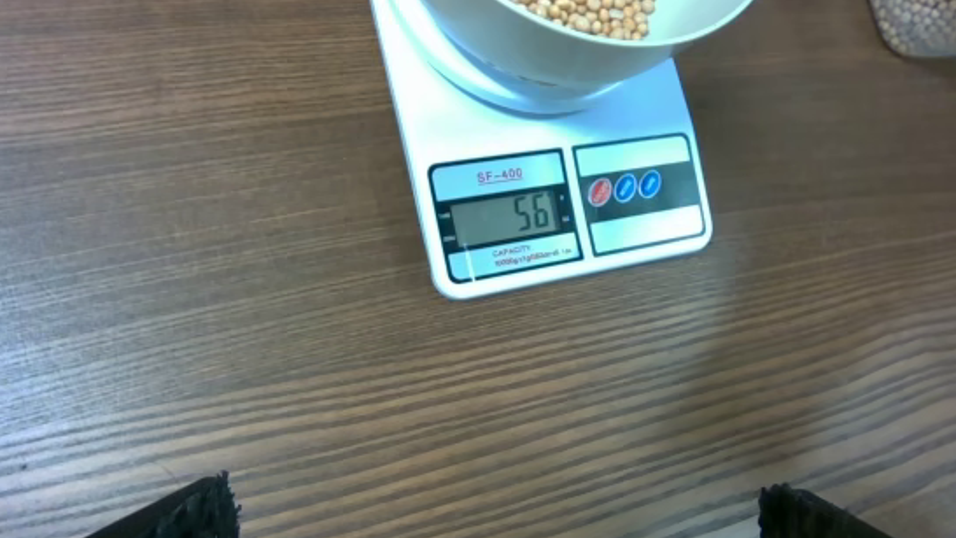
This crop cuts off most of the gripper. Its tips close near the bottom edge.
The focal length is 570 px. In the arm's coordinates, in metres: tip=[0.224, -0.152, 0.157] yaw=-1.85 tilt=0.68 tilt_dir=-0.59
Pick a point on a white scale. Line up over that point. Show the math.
White scale: at (559, 197)
Going straight down, the gripper lands at: (417, 454)
Offset right in the image ≈ 0.061 m
Offset up in the image ≈ 0.122 m
Image right, in the arm's axes = (cos(yaw), sin(yaw)) = (cos(-1.85), sin(-1.85)) = (-0.276, -0.961)
Image up, in the arm's axes = (-sin(yaw), cos(yaw)) = (0.961, -0.276)
Move = offset right × image right + offset up × image up = 0.061 × (-0.276, -0.961) + 0.122 × (0.961, -0.276) = (0.100, -0.092) m
Target = tip + move = (0.224, -0.152) + (0.100, -0.092) = (0.324, -0.244) m
Distance to move = √(0.100² + (-0.092)²) = 0.136 m
Already lined up (within 0.02 m)? 0.136 ≥ 0.02, so no
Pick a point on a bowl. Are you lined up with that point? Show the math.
Bowl: at (524, 46)
Going straight down, the gripper lands at: (417, 454)
Offset right in the image ≈ 0.024 m
Offset up in the image ≈ 0.152 m
Image right, in the arm's axes = (cos(yaw), sin(yaw)) = (cos(-1.85), sin(-1.85)) = (-0.276, -0.961)
Image up, in the arm's axes = (-sin(yaw), cos(yaw)) = (0.961, -0.276)
Move = offset right × image right + offset up × image up = 0.024 × (-0.276, -0.961) + 0.152 × (0.961, -0.276) = (0.139, -0.065) m
Target = tip + move = (0.224, -0.152) + (0.139, -0.065) = (0.363, -0.217) m
Distance to move = √(0.139² + (-0.065)²) = 0.153 m
Lined up (within 0.02 m)? 0.153 ≥ 0.02, so no
